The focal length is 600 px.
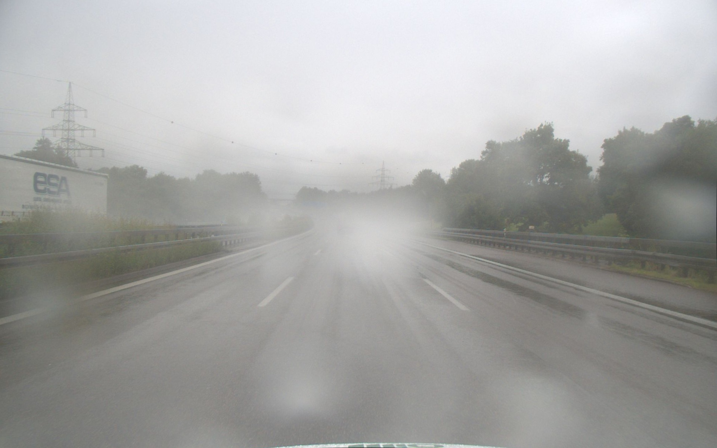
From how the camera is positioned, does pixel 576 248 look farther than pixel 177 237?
Yes

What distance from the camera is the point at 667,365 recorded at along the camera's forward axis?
6924 millimetres

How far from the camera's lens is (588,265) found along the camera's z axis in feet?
77.3

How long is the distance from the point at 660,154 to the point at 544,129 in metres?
13.9

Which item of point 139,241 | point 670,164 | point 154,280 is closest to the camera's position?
point 154,280

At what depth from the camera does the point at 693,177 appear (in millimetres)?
59111

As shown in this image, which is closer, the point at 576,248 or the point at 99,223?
the point at 99,223

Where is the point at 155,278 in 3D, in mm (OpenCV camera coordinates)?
(-5656, 1493, 16329)

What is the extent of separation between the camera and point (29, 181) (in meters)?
28.4

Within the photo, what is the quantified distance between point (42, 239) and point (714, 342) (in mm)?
12871

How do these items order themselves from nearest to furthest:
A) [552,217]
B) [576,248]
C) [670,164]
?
[576,248]
[552,217]
[670,164]

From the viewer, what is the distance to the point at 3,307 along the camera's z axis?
1060cm

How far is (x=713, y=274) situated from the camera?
1675cm

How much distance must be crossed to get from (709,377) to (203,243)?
22.3 metres

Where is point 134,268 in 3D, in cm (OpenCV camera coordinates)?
(-676, 137, 1777)

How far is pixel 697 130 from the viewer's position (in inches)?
2542

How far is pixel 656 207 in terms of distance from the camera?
5768 cm

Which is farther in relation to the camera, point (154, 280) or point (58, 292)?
point (154, 280)

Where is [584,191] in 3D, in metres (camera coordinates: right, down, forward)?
(18.13, -2.28, 49.71)

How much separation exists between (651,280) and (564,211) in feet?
122

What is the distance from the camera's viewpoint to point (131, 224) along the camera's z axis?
23.2 m

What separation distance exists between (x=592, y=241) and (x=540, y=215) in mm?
23613

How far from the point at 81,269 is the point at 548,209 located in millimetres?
45270
